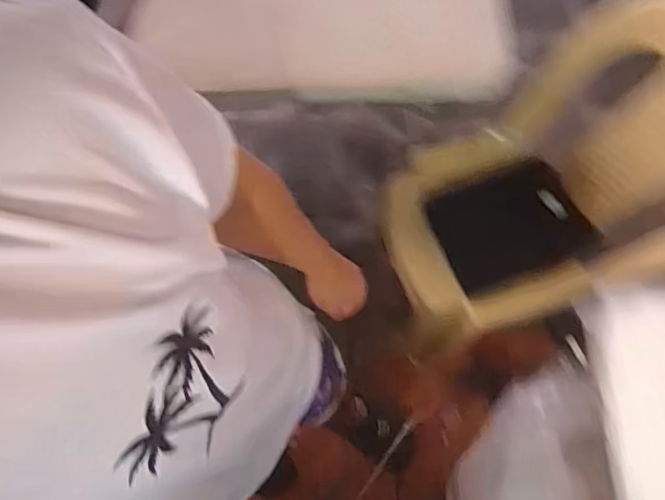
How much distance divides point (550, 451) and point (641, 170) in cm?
50.1

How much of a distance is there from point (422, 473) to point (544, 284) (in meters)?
0.589

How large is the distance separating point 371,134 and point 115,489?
1453 millimetres

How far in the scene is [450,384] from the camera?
4.405 ft

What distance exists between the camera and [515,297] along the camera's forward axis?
3.277 ft

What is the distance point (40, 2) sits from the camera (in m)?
0.191

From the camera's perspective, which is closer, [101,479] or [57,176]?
[57,176]

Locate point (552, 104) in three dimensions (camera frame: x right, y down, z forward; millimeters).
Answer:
(441, -292, 1024)

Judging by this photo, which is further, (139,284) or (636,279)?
(636,279)

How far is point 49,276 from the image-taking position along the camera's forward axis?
0.609 ft

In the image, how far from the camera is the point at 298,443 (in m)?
1.335

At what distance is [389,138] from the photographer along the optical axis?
1571 millimetres

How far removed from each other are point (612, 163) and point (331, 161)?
81.6cm

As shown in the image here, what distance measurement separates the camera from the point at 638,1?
32.13 inches

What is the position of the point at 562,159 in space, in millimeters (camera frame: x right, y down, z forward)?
(467, -184, 1041)

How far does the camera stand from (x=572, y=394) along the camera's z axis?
842 millimetres

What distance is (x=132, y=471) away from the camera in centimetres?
23.6

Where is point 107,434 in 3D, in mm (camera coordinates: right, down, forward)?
(-92, 75, 217)

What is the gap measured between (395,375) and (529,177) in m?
0.635

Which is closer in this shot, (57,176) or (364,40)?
(57,176)

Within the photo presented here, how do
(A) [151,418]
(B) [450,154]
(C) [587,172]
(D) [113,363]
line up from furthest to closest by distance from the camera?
(B) [450,154]
(C) [587,172]
(A) [151,418]
(D) [113,363]

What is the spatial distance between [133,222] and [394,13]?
98.5cm

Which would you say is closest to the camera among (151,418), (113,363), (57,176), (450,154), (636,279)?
(57,176)
